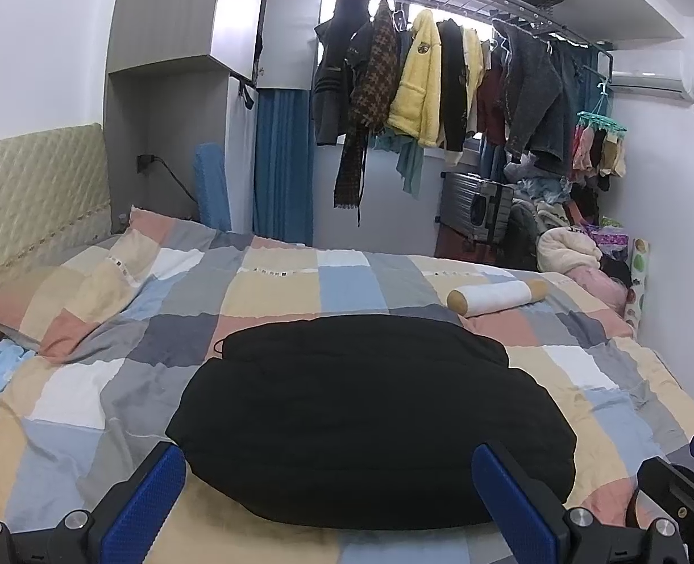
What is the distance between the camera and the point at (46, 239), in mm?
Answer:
803 millimetres
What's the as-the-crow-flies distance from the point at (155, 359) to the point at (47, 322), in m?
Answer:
0.324 metres
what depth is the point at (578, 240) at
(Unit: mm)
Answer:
1822 millimetres
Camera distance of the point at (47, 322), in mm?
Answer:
577 millimetres
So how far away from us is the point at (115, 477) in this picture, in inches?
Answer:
12.8 inches
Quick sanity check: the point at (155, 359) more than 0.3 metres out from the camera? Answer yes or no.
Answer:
yes
